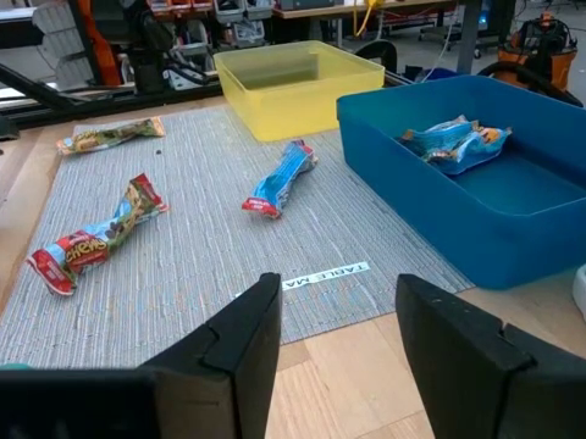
Operator: For pixel x=486, y=64 and pixel x=333, y=366, whose distance to the camera is larger?
Robot: pixel x=486, y=64
Operator: Is pixel x=353, y=348 more remote from the camera than pixel x=510, y=360? (yes/no)
Robot: Yes.
Operator: What's the 3D distance pixel x=486, y=64 to pixel x=333, y=188? In cm, please. Digits only.
Robot: 366.4
Operator: Find which of pixel x=333, y=188 and pixel x=263, y=323 lies farther from the camera.
Robot: pixel x=333, y=188
